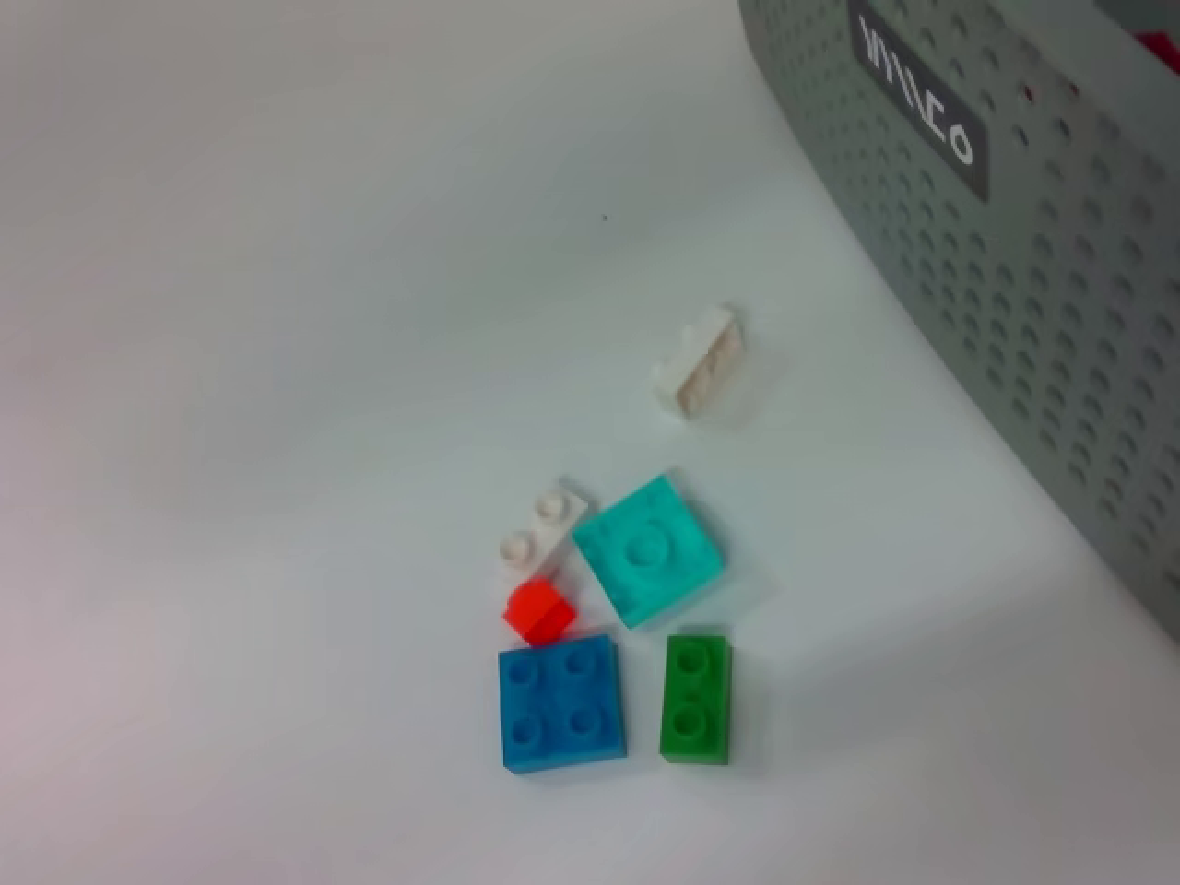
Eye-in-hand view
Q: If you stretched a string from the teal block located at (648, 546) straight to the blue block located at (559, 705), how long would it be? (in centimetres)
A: 4.9 cm
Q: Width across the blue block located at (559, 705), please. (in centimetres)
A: 3.2 cm
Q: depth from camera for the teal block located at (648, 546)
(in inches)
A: 12.1 in
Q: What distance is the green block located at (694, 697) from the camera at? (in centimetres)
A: 28.5 cm
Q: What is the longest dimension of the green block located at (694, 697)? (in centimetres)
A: 3.3 cm
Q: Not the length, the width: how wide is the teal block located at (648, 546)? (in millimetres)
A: 33 mm
